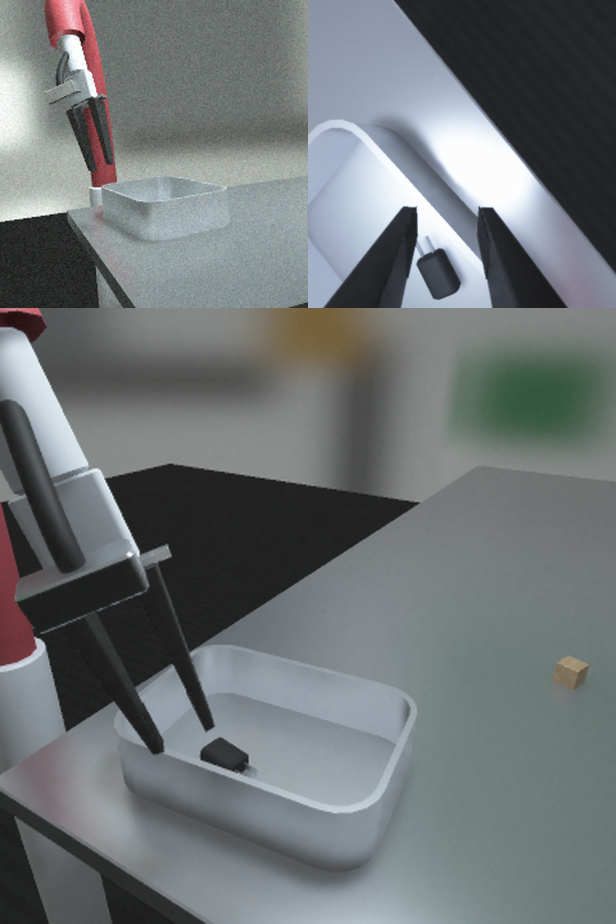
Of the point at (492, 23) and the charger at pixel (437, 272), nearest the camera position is the charger at pixel (437, 272).
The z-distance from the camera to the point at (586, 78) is 109.1 cm.
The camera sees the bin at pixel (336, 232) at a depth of 28.4 cm.
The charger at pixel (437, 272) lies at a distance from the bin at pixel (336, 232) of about 13.3 cm.
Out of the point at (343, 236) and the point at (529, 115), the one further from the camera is the point at (529, 115).
